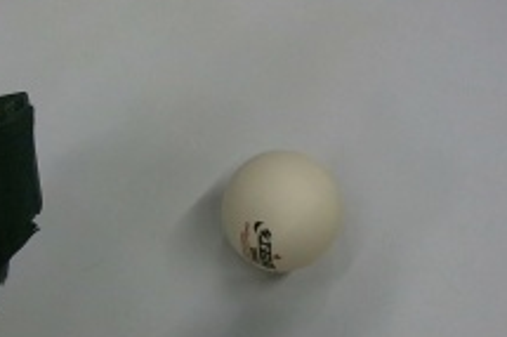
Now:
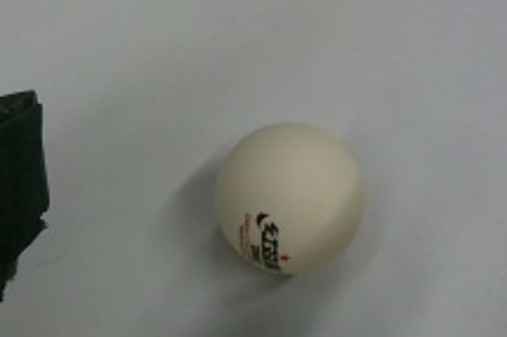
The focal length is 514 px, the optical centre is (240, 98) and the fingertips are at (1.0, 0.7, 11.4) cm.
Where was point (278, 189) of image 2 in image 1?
[270, 201]
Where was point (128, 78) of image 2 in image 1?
[144, 116]
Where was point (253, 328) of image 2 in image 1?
[250, 320]
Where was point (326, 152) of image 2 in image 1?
[312, 172]
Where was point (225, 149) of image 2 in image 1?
[229, 173]
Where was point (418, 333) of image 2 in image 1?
[393, 321]
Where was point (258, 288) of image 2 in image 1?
[256, 285]
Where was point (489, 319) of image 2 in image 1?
[457, 310]
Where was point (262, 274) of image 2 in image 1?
[260, 273]
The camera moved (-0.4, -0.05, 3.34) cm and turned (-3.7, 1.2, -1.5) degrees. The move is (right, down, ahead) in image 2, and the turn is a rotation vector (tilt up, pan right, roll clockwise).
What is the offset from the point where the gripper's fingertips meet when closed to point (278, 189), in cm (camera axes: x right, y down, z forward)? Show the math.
Same point in image 1: (270, 201)
Lens distortion: small
Corrected for the turn = (270, 201) rotated by (3.7, -1.2, 1.5) degrees = (257, 167)
Shift in y = 167 - 189 = -22 px
Pixels from centre = 167 - 98 = 69 px
Depth = (focal length * move down - pixels from centre * move ahead) / shift = (514 * (-0.05) - 69 * 3.34) / (-22) = (-25.7 - 230.46) / (-22) = -256.16 / (-22) = 11.6 cm
Right of the camera = (x - centre x) * depth / focal length = (278 - 240) * 11.6 / 514 = 0.9 cm
Down from the camera = (y - centre y) * depth / focal length = (189 - 98) * 11.6 / 514 = 2.1 cm
Offset = (right, down, depth) - fingertips = (0.9, 2.1, 11.6) - (1.0, 0.7, 11.4) = (-0.1, 1.4, 0.2) cm
Is that point where the fingertips would close? maybe
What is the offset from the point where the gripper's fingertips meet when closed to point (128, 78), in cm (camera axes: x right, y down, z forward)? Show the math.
Same point in image 1: (144, 116)
Lens distortion: small
Corrected for the turn = (144, 116) rotated by (3.7, -1.2, 1.5) degrees = (133, 80)
Shift in x = 133 - 128 = 5 px, too small to triangulate
Depth ~ 17.8 cm
Right of the camera = (x - centre x) * depth / focal length = (128 - 240) * 17.8 / 514 = -3.9 cm
Down from the camera = (y - centre y) * depth / focal length = (78 - 98) * 17.8 / 514 = -0.7 cm
Offset = (right, down, depth) - fingertips = (-3.9, -0.7, 17.8) - (1.0, 0.7, 11.4) = (-4.9, -1.4, 6.4) cm
Is that point where the fingertips would close? no
